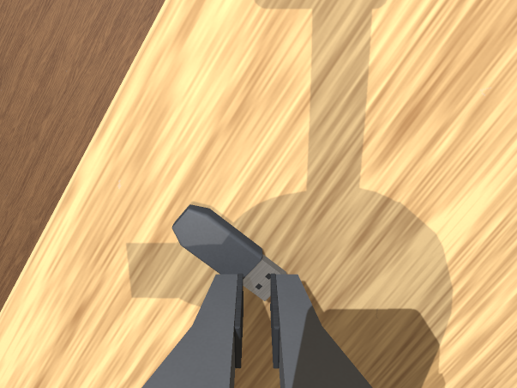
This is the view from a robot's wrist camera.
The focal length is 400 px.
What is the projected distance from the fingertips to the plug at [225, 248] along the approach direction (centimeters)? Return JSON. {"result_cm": 0.6}
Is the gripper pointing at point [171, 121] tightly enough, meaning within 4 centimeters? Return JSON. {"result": false}
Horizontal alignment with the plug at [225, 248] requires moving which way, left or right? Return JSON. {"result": "left"}
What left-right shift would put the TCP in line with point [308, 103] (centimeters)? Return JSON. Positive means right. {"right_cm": 1.6}
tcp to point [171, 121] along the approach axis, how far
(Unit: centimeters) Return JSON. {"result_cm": 1.4}
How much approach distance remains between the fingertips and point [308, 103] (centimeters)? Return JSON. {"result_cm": 1.5}
